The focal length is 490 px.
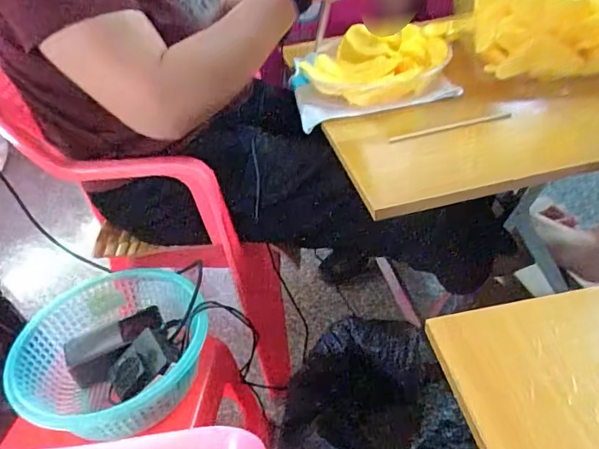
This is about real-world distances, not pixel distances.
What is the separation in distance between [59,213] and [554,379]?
1.854 meters

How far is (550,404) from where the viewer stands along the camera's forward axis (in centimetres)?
31.9

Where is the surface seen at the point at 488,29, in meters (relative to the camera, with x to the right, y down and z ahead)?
(0.262, -0.271, 0.683)

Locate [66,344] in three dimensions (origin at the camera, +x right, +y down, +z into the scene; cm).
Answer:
(-31.5, 16.2, 66.4)

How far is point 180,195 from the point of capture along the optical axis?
0.736 m

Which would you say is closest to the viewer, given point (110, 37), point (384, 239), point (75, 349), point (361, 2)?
point (110, 37)

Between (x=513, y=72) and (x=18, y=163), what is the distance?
69.91 inches

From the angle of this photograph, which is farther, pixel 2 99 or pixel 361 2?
pixel 361 2

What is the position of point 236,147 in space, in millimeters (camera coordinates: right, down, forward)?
(-92, -113, 717)

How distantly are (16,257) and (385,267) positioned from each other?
1.200 meters

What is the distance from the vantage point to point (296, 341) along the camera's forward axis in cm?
105.0

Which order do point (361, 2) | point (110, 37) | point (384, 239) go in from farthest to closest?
1. point (361, 2)
2. point (384, 239)
3. point (110, 37)

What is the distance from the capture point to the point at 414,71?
68.7cm

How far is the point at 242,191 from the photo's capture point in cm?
74.6

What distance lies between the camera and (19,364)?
0.601 m

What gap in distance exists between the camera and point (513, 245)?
32.19 inches

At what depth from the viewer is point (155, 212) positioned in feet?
2.524

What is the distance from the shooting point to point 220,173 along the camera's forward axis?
0.735m

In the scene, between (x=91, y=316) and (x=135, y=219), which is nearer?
(x=91, y=316)

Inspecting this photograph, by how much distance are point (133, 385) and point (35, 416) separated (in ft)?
0.343

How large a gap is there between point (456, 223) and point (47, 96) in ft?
2.111

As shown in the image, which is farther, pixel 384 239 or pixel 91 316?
pixel 384 239

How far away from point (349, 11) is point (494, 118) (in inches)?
25.46
